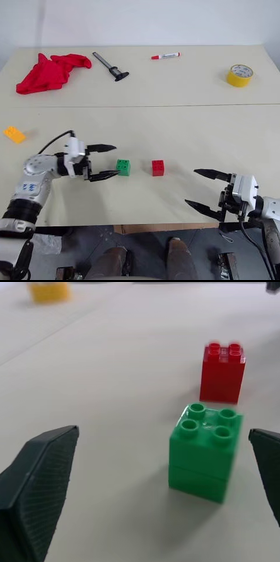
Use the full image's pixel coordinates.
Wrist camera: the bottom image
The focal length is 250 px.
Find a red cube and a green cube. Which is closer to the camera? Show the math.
Red cube: at (222, 372), depth ≈ 19.8 cm
Green cube: at (204, 451), depth ≈ 12.0 cm
Comparison: 12.0 < 19.8
Closer: green cube
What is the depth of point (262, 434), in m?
0.094
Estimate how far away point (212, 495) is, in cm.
13.4
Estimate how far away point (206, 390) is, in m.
0.211
